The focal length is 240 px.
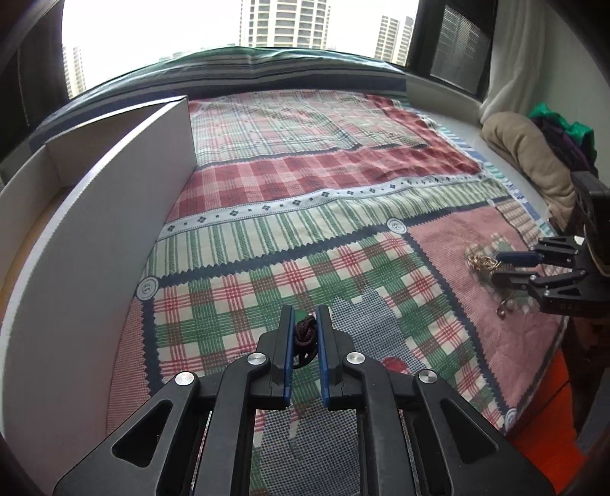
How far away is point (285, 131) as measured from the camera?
0.361m

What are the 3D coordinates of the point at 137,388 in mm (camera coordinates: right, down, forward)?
(-116, 95, 113)

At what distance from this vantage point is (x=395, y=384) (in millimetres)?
67

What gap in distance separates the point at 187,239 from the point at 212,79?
18.96 inches

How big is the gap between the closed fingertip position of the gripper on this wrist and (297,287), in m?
0.051

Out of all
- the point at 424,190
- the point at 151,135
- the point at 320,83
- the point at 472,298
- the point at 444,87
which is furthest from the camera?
the point at 444,87

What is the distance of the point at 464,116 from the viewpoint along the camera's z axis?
744mm

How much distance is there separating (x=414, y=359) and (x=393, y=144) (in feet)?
1.149

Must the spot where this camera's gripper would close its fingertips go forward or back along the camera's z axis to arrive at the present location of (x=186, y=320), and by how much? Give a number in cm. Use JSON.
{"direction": "forward", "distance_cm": 2.2}

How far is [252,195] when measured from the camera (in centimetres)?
24.3

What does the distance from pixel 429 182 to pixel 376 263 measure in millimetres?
200

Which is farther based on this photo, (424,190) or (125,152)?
(424,190)

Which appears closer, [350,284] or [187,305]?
[187,305]

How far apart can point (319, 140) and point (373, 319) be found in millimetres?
288

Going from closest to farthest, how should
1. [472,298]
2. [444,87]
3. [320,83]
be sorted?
1. [472,298]
2. [320,83]
3. [444,87]

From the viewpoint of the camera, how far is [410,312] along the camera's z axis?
17.2cm

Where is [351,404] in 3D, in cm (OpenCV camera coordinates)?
(1.6, 5.0, 6.5)

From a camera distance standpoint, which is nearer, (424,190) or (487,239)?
(487,239)

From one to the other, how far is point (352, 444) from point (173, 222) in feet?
0.797

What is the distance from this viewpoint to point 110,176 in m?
0.116

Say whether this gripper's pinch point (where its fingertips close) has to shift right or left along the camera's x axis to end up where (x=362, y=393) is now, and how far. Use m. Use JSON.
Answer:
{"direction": "right", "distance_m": 0.019}

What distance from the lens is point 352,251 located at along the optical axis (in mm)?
207

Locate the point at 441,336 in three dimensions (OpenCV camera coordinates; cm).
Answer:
(11.3, 6.8, 15.9)

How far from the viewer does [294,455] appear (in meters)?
0.101

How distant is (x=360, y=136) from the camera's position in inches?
14.63

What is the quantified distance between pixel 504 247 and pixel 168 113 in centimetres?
43.1

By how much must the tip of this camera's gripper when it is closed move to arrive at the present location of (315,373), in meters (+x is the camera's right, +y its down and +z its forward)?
(0.009, 0.044, 0.009)
